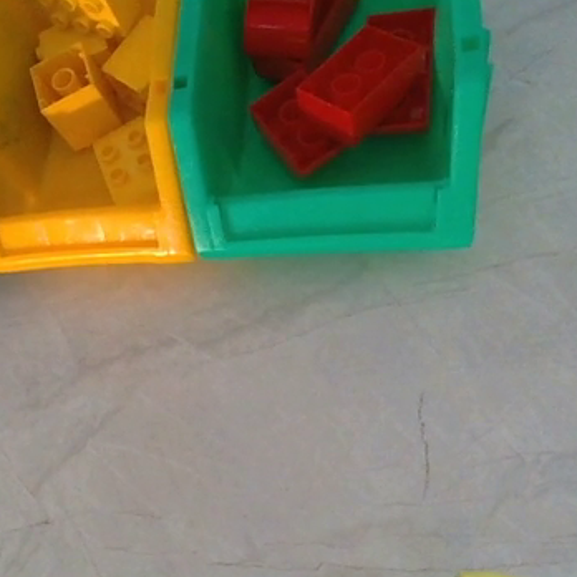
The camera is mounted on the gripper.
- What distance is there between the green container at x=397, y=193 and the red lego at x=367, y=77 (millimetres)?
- approx. 58 millimetres
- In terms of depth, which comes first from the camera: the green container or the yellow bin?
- the green container
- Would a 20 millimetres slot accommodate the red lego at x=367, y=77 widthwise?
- nope
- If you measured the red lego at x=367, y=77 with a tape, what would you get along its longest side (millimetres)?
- approx. 52 millimetres
